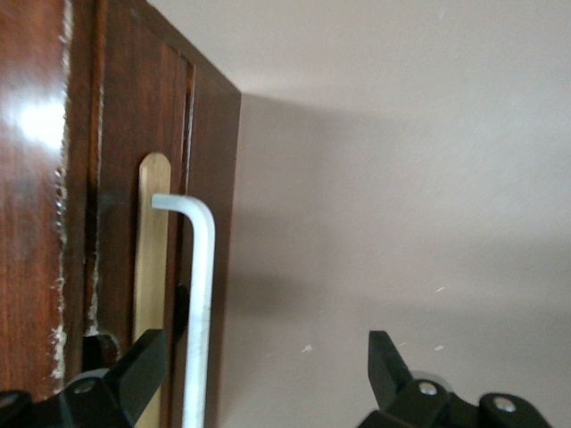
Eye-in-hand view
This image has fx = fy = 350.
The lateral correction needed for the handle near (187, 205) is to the left.
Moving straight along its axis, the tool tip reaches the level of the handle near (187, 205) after seventeen millimetres.
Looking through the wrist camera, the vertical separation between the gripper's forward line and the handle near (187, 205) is sixty-seven millimetres up.
